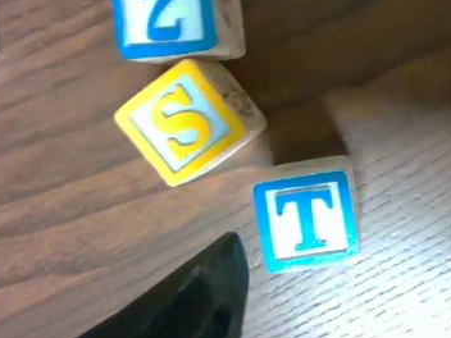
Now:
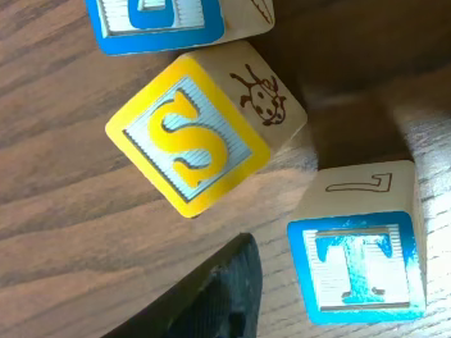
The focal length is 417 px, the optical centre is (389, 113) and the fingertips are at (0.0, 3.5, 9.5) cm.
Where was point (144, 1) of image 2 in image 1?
[159, 23]
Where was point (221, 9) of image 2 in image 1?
[215, 28]
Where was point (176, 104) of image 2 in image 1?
[175, 95]
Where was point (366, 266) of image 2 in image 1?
[314, 219]
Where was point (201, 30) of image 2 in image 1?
[200, 41]
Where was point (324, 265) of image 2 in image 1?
[281, 220]
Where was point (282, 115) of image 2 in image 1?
[251, 112]
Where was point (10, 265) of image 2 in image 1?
out of view
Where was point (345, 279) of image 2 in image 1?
[297, 232]
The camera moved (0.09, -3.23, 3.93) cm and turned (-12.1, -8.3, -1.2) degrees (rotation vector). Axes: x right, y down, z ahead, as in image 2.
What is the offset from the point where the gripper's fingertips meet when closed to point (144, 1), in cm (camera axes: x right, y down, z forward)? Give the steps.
In image 1: (159, 23)
Lens distortion: small
With the camera's turn undone = (159, 23) rotated by (12.1, 8.3, 1.2) degrees = (223, -70)
Shift in x = 223 - 144 = 79 px
Pixels from centre = 223 - 389 = -166 px
Depth = (focal length * move right - pixels from centre * move ahead) / shift = (417 * 0.09 - (-166) * 3.93) / 79 = (37.53 - (-652.38)) / 79 = 689.91 / 79 = 8.7 cm
Right of the camera = (x - centre x) * depth / focal length = (144 - 389) * 8.7 / 417 = -5.1 cm
Down from the camera = (y - centre y) * depth / focal length = (1 - 113) * 8.7 / 417 = -2.3 cm
Offset = (right, down, depth) - fingertips = (-5.1, -2.3, 8.7) - (0.0, 3.5, 9.5) = (-5.1, -5.8, -0.8) cm
Between the fingers? no
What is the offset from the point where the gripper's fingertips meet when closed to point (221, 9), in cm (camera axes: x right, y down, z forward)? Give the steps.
In image 1: (215, 28)
Lens distortion: small
With the camera's turn undone = (215, 28) rotated by (12.1, 8.3, 1.2) degrees = (276, -66)
Shift in y = -66 - 9 = -75 px
Pixels from centre = -66 - 113 = -179 px
Depth = (focal length * move down - pixels from centre * move ahead) / shift = (417 * (-3.23) - (-179) * 3.93) / (-75) = (-1346.91 - (-703.47)) / (-75) = -643.44 / (-75) = 8.6 cm
Right of the camera = (x - centre x) * depth / focal length = (221 - 389) * 8.6 / 417 = -3.5 cm
Down from the camera = (y - centre y) * depth / focal length = (9 - 113) * 8.6 / 417 = -2.1 cm
Offset = (right, down, depth) - fingertips = (-3.5, -2.1, 8.6) - (0.0, 3.5, 9.5) = (-3.5, -5.6, -0.9) cm
Between the fingers? no
